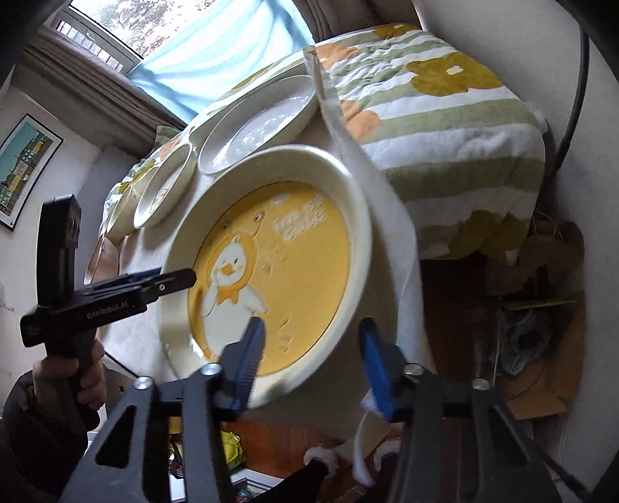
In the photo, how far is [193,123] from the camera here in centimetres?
96.3

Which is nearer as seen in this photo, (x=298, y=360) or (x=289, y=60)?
(x=298, y=360)

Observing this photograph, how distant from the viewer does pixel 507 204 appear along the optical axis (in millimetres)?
370

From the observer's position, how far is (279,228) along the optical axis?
179 millimetres

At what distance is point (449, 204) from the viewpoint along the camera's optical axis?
16.06 inches

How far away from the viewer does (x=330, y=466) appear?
591mm

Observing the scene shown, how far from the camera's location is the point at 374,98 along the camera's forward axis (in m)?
0.462

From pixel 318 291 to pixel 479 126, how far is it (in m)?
0.463

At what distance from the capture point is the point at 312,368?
0.337 feet

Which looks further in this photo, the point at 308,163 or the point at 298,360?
the point at 308,163

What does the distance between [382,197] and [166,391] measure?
0.133 meters

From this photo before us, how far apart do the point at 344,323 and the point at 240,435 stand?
1.130m

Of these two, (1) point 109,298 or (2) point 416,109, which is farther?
(2) point 416,109

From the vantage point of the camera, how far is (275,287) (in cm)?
16.2

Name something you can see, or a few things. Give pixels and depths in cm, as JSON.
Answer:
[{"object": "flowered bed quilt", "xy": [444, 96], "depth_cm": 36.0}, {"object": "plate", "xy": [279, 263], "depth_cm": 16.8}]

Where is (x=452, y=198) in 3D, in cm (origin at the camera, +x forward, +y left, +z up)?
(39.8, -28.2, 13.1)

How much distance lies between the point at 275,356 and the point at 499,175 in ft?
1.642

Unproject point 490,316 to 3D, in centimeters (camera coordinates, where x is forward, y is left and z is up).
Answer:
(62.5, -61.7, -17.8)
